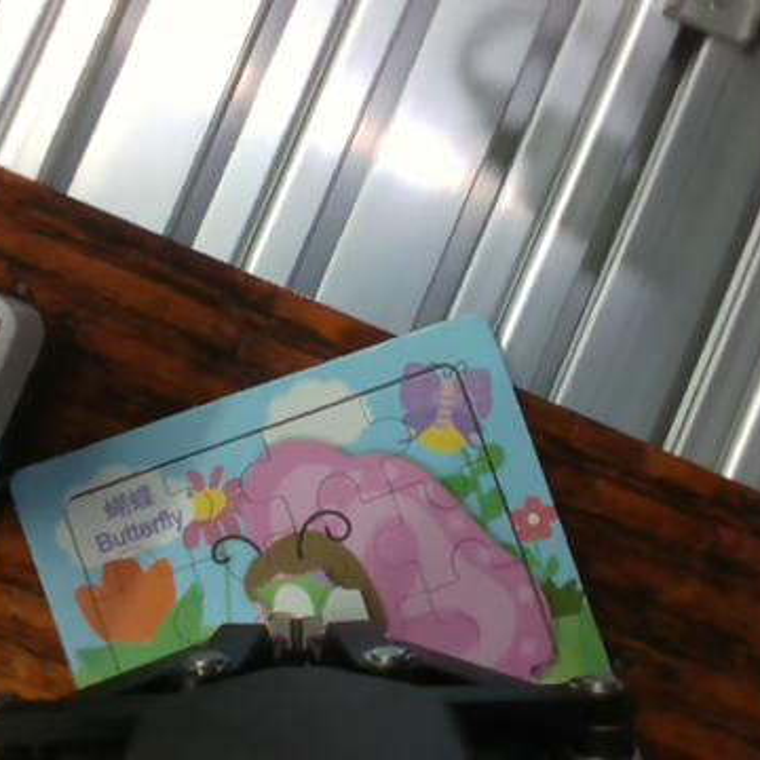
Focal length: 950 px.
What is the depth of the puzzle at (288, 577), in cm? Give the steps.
Physical span ≈ 14.7 cm
Edges: (69, 653), (546, 489)
Span in the image = √((546 - 69)² + (653 - 489)²) = 504 px
Depth = focal length · physical span / span in the image = 950 · 14.7 / 504 = 27.7 cm
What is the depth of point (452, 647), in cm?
28.1
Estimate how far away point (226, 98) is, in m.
0.29
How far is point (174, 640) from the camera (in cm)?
27.5
